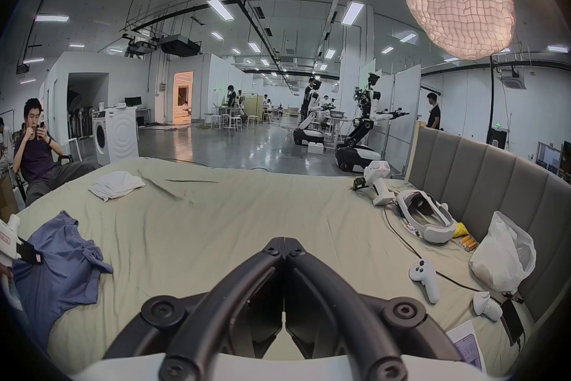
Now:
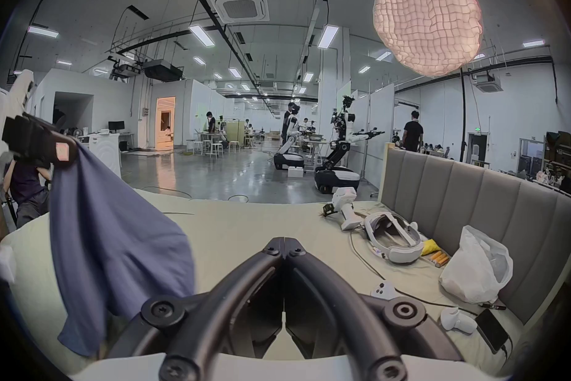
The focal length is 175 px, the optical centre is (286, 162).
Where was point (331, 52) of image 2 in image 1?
[354, 30]
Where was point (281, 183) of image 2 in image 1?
[301, 158]
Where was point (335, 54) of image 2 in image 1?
[358, 32]
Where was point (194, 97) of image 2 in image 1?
[212, 72]
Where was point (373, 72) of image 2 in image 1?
[396, 54]
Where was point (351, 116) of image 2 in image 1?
[376, 94]
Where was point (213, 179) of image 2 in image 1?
[231, 152]
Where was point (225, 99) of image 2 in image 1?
[244, 74]
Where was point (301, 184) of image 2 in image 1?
[321, 161]
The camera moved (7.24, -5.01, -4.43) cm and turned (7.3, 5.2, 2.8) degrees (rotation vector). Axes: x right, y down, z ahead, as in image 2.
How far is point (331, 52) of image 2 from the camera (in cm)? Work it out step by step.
Same point in image 1: (354, 30)
Lens distortion: too large to triangulate
Depth ≈ 537.0 cm
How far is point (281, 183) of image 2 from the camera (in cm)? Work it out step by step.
Same point in image 1: (301, 158)
Lens distortion: small
Corrected for the turn = (301, 158) rotated by (-7.3, -5.2, -2.8) degrees = (285, 180)
Shift in x = 285 − 281 = 4 px, too small to triangulate
Depth ≈ 304.5 cm
